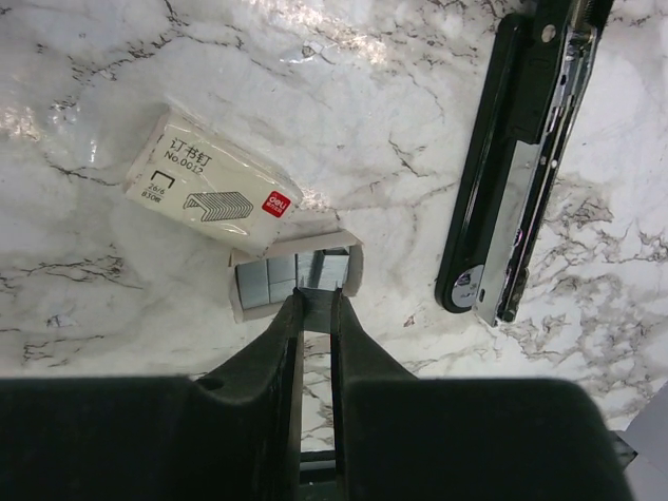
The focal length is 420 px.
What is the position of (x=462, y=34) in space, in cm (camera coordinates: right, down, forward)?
(5.2, -8.7, 16.6)

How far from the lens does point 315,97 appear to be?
0.156 metres

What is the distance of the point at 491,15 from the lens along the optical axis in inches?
6.56

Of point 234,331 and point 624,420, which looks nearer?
point 234,331

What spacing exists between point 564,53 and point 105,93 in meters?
0.163

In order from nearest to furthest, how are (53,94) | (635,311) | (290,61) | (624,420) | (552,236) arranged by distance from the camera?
(53,94), (290,61), (552,236), (635,311), (624,420)

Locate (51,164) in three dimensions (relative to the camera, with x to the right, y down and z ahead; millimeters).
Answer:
(-92, -28, 134)

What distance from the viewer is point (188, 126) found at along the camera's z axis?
13.2 cm

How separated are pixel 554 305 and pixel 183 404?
30.6 centimetres

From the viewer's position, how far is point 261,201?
15.2cm

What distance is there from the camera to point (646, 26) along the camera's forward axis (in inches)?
7.87

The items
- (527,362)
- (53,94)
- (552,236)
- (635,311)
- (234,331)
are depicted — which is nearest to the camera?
(53,94)

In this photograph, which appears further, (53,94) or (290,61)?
(290,61)

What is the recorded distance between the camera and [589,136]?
222mm

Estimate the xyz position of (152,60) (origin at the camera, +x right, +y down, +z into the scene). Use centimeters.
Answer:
(-5.8, -6.0, 13.1)

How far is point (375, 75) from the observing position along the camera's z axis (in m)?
0.161

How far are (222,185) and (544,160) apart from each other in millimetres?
134

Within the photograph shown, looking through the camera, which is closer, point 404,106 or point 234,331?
point 404,106

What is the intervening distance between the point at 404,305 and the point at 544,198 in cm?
9.0

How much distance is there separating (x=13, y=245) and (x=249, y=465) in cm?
13.3

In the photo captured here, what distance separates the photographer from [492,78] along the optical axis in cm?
17.8

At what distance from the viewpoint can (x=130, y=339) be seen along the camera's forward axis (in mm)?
177

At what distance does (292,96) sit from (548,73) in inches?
3.91
